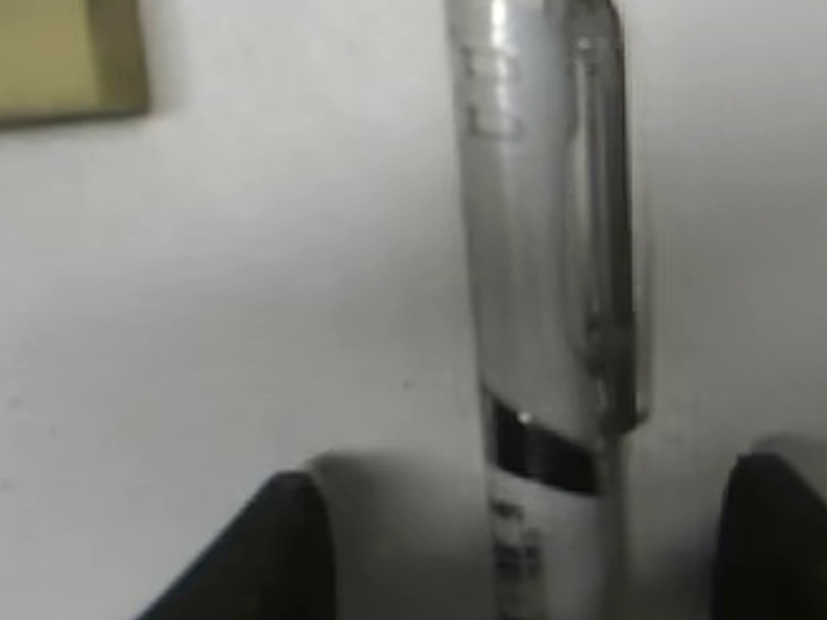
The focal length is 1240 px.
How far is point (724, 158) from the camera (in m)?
0.113
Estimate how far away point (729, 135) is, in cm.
11.2
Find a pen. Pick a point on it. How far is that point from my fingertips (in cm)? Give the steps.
Where the fingertips would meet: at (528, 566), depth ~ 12.1 cm
Pen: at (552, 380), depth ~ 11.1 cm
Forward = object depth - fingertip depth = 11.1 - 12.1 = -1.0 cm
Right of the fingertips ~ 0.2 cm
Down from the fingertips ~ -1.9 cm
Total distance = sqrt(forward**2 + right**2 + down**2) = sqrt((-1.0)**2 + 0.2**2 + (-1.9)**2) = 2.2 cm
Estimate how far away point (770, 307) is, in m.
0.115
